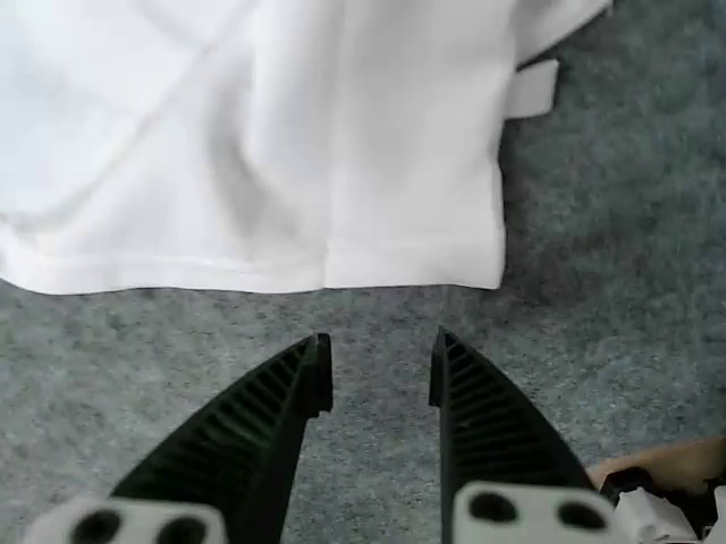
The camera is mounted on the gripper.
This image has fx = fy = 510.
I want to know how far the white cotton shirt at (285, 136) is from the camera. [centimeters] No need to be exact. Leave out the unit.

16

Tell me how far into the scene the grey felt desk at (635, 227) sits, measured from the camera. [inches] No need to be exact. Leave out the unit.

7

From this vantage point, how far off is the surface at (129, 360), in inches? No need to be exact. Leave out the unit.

8

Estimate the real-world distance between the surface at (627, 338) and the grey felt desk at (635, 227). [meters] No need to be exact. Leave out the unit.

0.05

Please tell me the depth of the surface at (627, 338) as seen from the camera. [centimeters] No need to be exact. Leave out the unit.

20

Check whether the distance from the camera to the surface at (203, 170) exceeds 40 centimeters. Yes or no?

No

